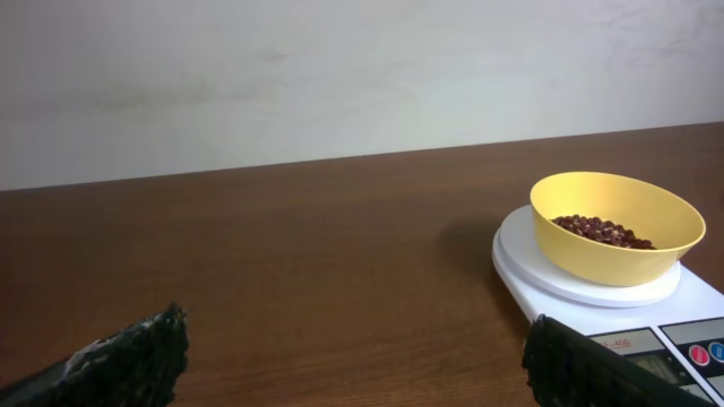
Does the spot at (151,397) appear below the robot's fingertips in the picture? Yes.
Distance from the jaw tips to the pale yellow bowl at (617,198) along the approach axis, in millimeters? 236 millimeters along the approach axis.
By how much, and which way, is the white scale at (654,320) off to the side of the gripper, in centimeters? Close to 21.8 centimeters to the right.
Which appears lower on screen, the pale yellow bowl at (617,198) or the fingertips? In the image, the fingertips appear lower than the pale yellow bowl at (617,198).
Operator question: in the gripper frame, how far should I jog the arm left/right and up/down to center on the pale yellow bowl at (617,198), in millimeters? Move 236 millimeters to the right and 72 millimeters down.
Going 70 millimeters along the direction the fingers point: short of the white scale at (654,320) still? Yes.
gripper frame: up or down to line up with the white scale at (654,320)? In the end effector's frame, the vertical direction toward the white scale at (654,320) is down.
